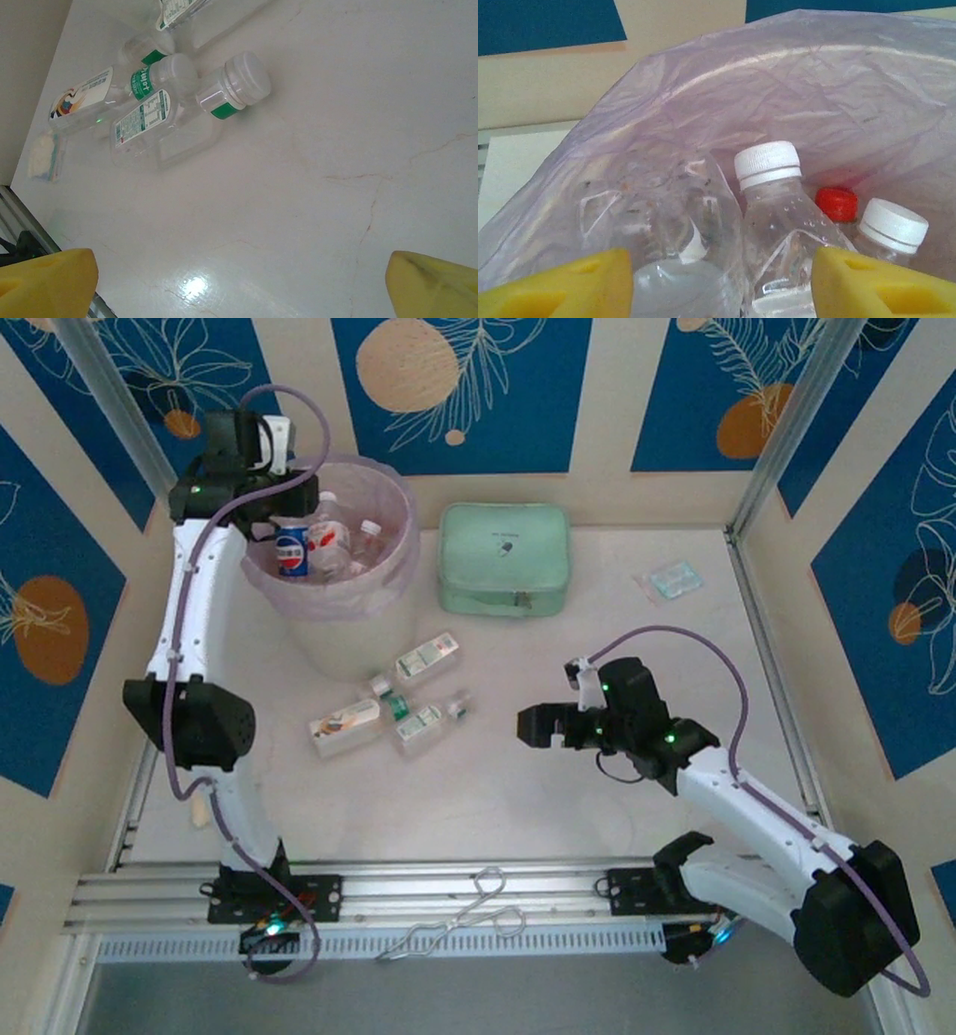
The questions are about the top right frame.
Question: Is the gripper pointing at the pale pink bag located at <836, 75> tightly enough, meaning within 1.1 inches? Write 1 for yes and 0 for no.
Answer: 0

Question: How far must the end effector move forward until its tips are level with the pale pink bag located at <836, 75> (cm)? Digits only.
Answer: 9.3

